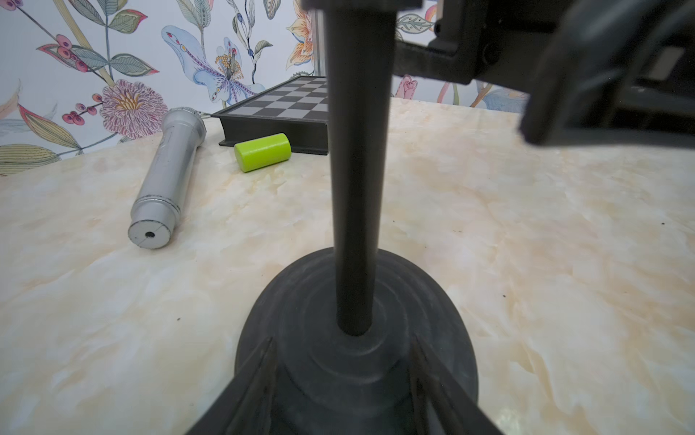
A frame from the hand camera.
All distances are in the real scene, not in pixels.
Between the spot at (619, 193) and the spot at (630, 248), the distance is 91 millimetres.
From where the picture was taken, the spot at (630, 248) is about 181 millimetres away.
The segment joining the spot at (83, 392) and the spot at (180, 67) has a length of 475 millimetres.
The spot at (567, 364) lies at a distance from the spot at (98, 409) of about 217 millimetres.
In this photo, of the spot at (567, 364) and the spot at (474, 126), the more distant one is the spot at (474, 126).
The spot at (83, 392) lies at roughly 111 millimetres from the camera.
